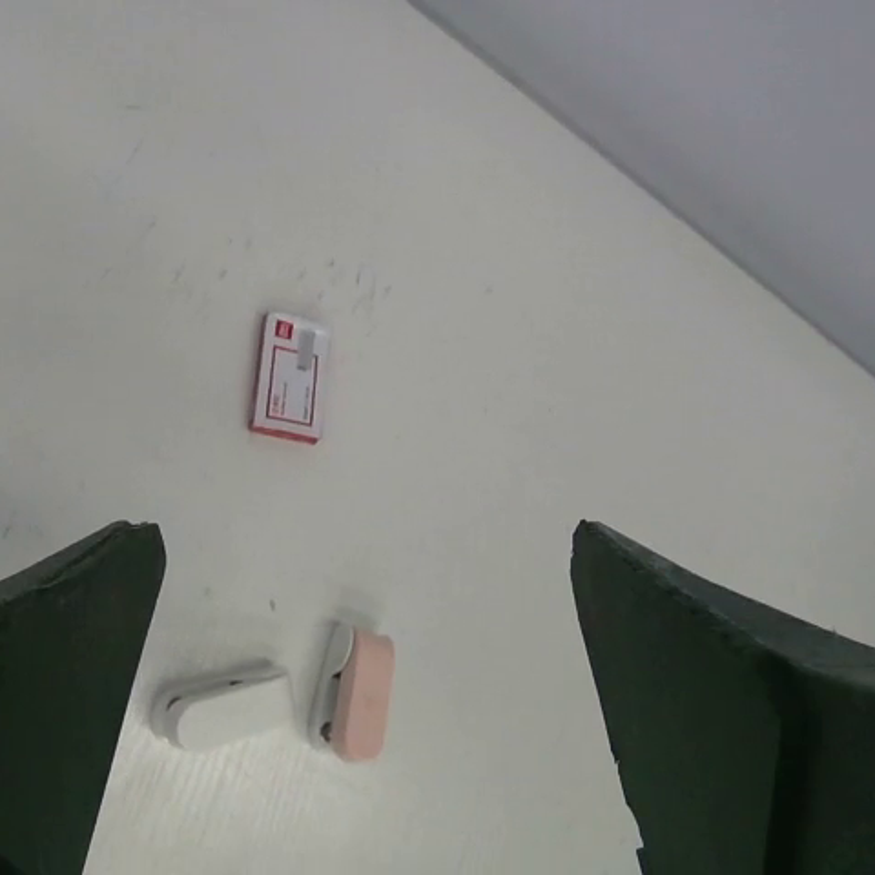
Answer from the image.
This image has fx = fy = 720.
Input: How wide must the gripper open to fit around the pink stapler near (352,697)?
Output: Best guess: 3.9 cm.
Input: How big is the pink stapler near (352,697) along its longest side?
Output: About 6.1 cm, I think.
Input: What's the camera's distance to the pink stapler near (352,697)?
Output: 35.0 cm, roughly.
